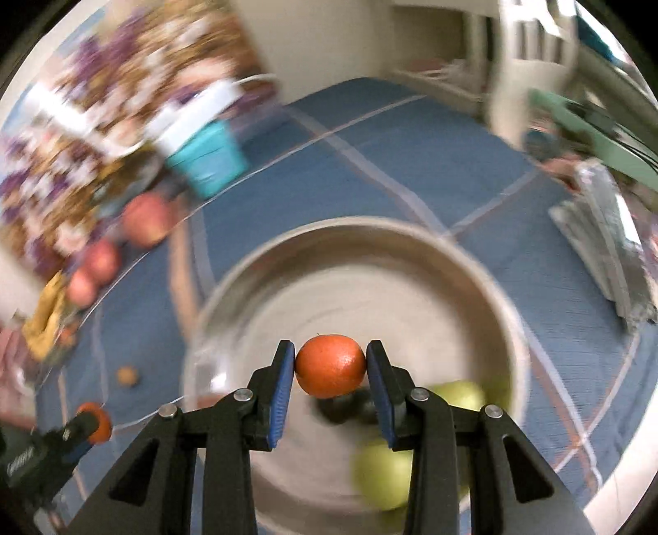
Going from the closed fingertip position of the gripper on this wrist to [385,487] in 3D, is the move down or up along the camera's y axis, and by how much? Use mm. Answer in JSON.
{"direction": "down", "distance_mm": 82}

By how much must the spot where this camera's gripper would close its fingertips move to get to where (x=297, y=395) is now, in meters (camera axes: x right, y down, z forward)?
(-0.025, 0.050, 0.051)

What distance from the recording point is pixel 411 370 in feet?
0.547

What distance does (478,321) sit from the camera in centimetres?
15.1

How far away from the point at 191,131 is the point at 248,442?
32.6 cm

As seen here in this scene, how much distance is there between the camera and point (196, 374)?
6.81 inches

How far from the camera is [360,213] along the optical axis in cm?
23.2

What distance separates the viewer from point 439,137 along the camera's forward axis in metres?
0.261

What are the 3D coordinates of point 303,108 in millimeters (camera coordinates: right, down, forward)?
(-44, -310, 373)

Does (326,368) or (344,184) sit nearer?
(326,368)

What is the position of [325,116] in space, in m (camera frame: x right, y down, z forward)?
(-0.004, -0.264, 0.339)

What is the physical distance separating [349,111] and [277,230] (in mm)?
250

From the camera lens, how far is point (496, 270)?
0.177 m

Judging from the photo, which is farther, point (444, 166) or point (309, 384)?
point (444, 166)

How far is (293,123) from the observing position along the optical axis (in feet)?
1.154

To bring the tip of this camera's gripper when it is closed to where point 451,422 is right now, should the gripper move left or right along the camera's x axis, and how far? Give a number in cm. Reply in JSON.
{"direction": "right", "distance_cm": 3.7}

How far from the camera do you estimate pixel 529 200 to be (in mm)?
194

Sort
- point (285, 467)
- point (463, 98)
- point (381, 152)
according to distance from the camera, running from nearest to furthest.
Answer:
point (285, 467) < point (381, 152) < point (463, 98)

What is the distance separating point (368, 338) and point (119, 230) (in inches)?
17.72

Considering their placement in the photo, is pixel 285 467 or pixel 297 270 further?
pixel 297 270

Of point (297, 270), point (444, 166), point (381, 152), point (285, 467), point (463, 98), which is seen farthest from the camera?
point (463, 98)

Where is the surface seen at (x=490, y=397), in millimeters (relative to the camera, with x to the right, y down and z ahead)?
(108, 77, 131)

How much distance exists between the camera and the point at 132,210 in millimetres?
259

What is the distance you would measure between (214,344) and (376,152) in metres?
0.267

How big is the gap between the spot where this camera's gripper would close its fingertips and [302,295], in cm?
8.8

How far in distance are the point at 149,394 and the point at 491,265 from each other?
0.364 meters

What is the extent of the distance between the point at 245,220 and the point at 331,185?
0.333 ft
